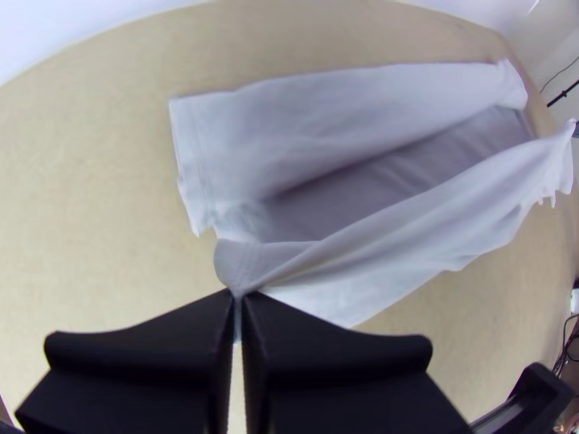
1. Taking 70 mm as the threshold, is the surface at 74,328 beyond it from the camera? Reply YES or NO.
YES
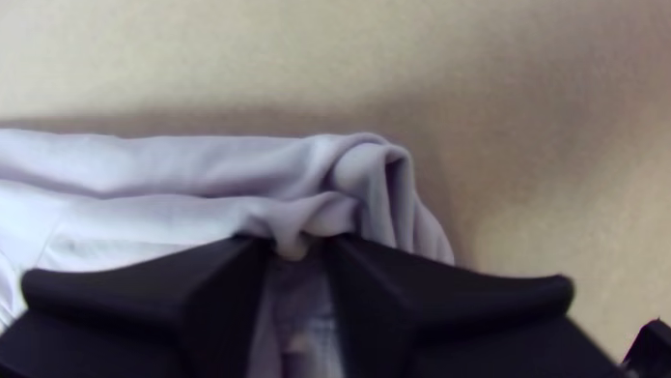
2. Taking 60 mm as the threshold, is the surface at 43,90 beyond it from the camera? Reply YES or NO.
YES
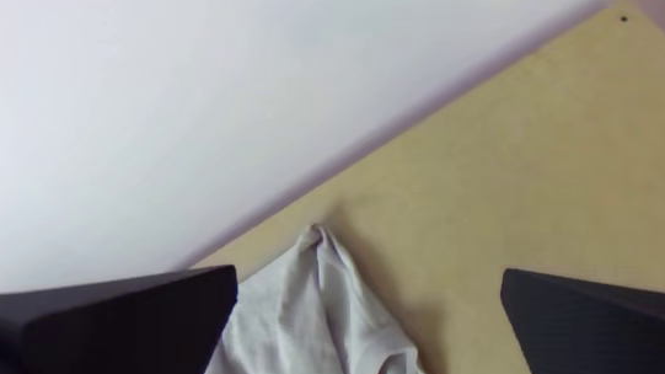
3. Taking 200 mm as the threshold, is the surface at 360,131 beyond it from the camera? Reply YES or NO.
YES
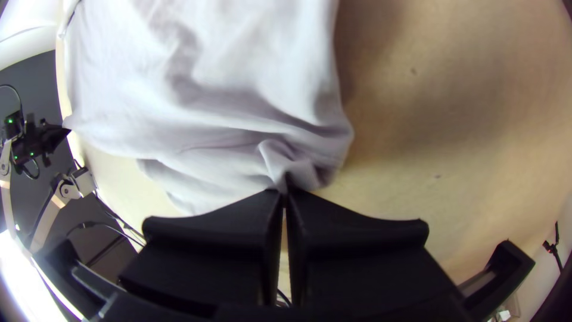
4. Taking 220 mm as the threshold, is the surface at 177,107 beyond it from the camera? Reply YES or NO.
NO
